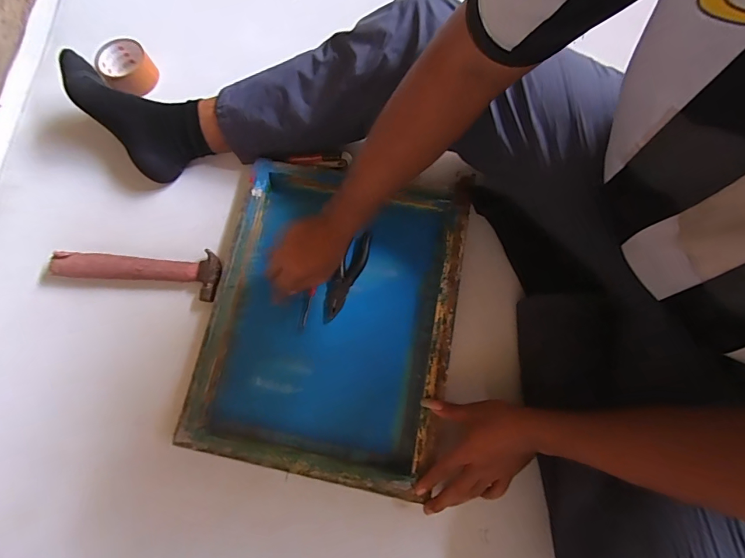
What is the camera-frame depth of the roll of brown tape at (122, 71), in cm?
69.4
